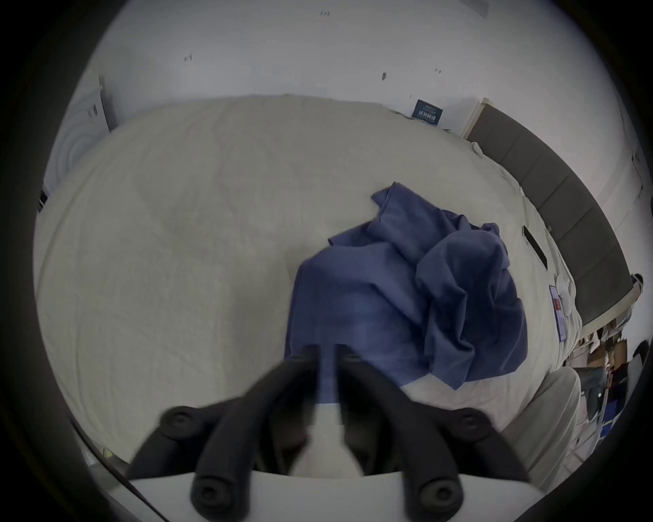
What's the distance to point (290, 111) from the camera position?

About 44.1 cm.

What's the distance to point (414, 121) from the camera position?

About 67.4 cm.

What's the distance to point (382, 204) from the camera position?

About 25.9 cm.

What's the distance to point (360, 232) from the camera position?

About 22.3 cm.

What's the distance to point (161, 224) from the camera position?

About 18.2 cm.

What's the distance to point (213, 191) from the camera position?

About 22.2 cm.

